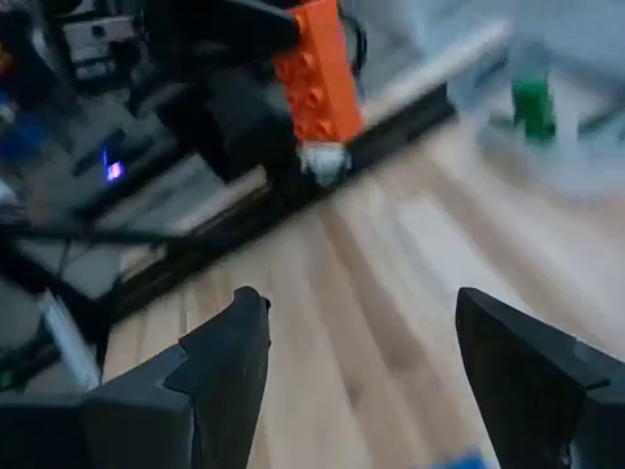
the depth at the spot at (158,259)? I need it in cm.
67 centimeters
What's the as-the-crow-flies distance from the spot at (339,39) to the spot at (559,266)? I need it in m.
0.29 meters
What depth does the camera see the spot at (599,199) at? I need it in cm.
39 centimeters
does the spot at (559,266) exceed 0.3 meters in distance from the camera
yep
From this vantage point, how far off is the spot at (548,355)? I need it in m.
0.07 meters
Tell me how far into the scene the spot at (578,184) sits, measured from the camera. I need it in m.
0.41 meters
